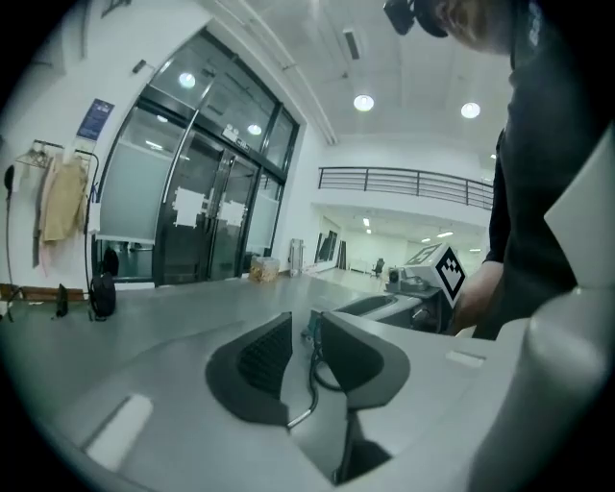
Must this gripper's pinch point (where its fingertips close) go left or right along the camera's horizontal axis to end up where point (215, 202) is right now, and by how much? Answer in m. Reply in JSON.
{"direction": "left", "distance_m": 1.653}

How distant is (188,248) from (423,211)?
5170mm

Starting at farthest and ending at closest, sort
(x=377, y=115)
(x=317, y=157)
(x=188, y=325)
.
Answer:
(x=317, y=157) → (x=377, y=115) → (x=188, y=325)

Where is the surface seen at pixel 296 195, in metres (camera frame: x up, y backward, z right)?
(1.344, -3.916, -0.312)

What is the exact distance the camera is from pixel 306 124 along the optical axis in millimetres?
3638

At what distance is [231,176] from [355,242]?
23.933ft

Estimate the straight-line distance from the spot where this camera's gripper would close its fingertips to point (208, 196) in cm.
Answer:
279.9

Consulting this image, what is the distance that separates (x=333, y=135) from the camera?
4.128 metres

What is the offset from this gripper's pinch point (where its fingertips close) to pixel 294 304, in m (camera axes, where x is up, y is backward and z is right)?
(-1.009, -2.305, -0.237)

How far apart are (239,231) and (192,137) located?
193.9cm

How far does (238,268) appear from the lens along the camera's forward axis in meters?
2.996

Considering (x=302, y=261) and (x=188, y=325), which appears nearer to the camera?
(x=188, y=325)

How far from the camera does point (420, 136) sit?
3157 millimetres

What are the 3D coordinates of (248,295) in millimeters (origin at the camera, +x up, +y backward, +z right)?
(-900, -2322, -1024)

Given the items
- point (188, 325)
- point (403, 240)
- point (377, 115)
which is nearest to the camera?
point (188, 325)

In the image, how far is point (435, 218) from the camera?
10.175 feet

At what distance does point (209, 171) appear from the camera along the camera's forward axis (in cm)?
204.8

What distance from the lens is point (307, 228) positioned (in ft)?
15.497

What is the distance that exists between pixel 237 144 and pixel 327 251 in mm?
6036

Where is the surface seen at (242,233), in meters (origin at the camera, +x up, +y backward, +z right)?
(0.229, -2.970, -1.405)

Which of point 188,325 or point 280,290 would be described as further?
point 280,290

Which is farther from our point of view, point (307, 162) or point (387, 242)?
point (387, 242)

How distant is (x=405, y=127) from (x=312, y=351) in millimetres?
5611

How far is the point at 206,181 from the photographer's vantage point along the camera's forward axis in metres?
2.039

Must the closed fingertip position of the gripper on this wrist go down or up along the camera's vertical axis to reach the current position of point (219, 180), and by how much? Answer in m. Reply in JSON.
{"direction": "up", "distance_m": 1.194}

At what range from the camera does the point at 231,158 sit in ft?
7.568

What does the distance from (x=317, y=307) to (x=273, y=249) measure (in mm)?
2601
